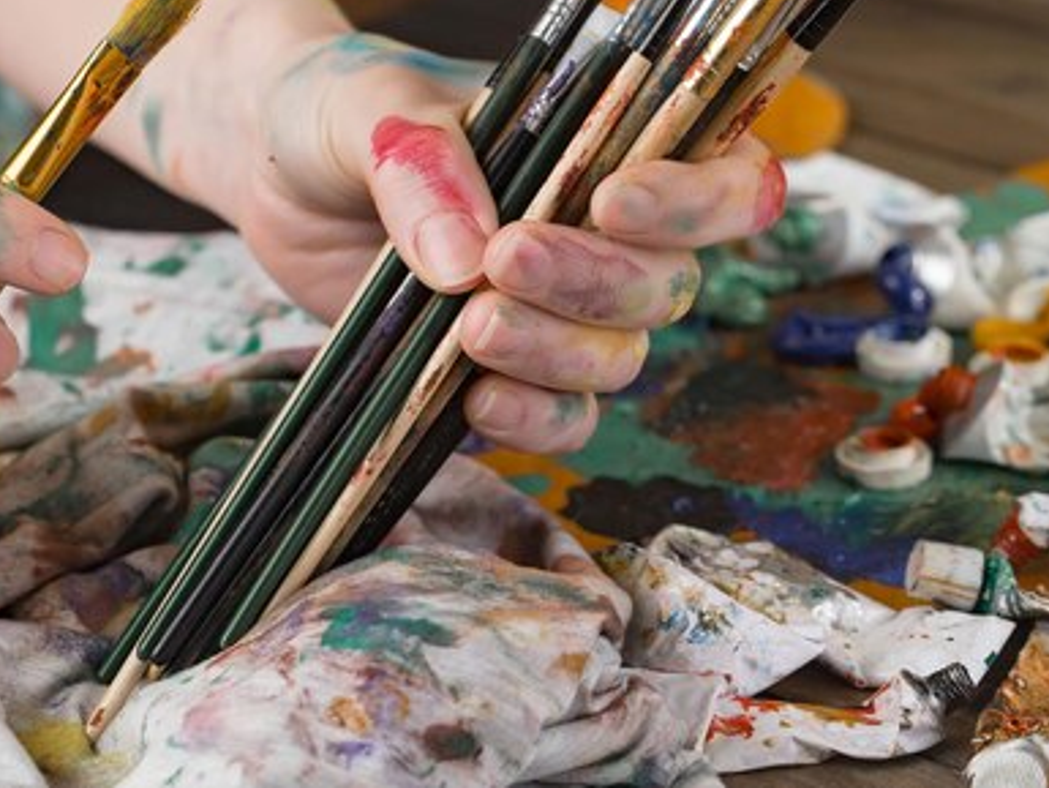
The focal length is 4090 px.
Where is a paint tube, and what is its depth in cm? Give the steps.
Position in the image: (832, 612)
Edge pixels: (649, 543), (984, 666)
Size in the image = √((984 − 649)² + (666 − 543)²) = 357 px
True size ≈ 8.3 cm
Depth = focal length × true size / size in the image = 4090 × 8.3 / 357 = 95.1 cm
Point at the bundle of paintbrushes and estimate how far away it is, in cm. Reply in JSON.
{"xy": [546, 148], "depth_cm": 92.5}
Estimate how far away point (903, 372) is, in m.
1.08
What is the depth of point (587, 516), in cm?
100.9
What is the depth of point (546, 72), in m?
0.94
